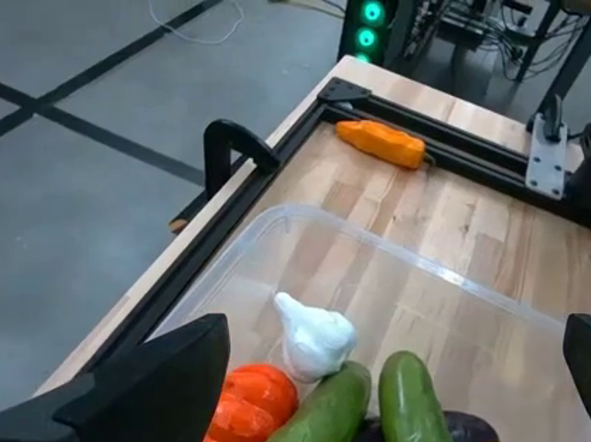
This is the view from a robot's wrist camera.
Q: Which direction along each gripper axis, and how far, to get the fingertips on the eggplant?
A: The move is 7.4 cm right, 18.7 cm down and 18.4 cm forward.
